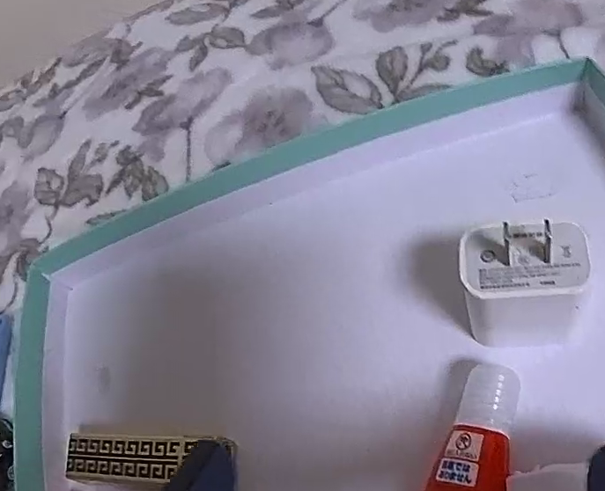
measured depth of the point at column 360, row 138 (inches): 9
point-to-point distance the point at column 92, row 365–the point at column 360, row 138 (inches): 7
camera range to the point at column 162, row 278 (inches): 10
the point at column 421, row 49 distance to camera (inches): 11
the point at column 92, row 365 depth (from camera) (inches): 10
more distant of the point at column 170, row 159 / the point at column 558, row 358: point at column 170, row 159
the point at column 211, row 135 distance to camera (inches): 12
